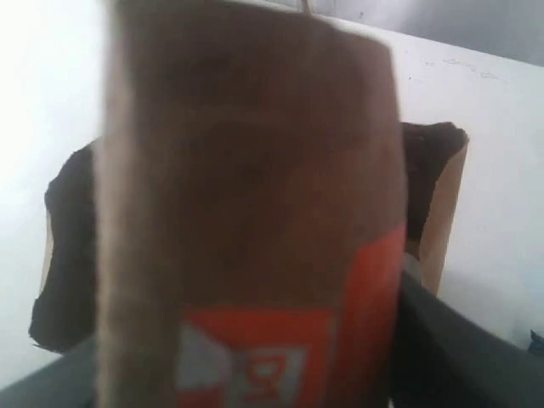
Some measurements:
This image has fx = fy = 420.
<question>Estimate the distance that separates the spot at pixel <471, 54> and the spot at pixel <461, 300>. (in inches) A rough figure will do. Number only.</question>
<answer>14</answer>
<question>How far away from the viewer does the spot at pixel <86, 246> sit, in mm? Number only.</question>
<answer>236</answer>
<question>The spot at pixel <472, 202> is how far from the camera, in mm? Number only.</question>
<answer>487</answer>
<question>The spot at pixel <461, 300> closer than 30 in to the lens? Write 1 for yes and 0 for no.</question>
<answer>1</answer>
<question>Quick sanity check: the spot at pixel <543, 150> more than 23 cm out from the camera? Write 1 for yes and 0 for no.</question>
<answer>1</answer>
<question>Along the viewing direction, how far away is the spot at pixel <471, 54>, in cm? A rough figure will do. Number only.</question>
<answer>59</answer>
